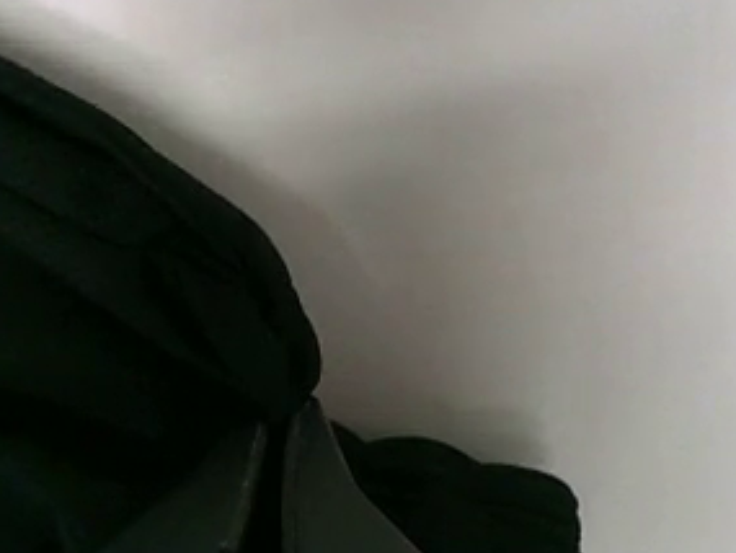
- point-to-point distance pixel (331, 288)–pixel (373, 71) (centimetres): 3.5
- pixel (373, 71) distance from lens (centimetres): 14.5
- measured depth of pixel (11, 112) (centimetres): 13.9
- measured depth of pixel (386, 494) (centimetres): 16.7
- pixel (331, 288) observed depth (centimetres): 16.0
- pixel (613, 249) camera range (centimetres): 16.0
